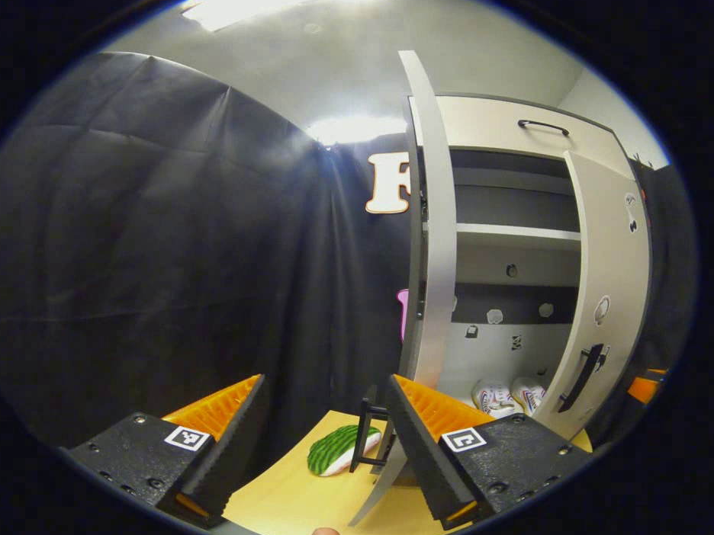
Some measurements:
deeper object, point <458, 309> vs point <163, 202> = point <458, 309>
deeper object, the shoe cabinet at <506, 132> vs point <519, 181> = point <519, 181>
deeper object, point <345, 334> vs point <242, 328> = point <345, 334>
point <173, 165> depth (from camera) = 360 mm
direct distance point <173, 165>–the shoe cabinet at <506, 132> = 657 mm
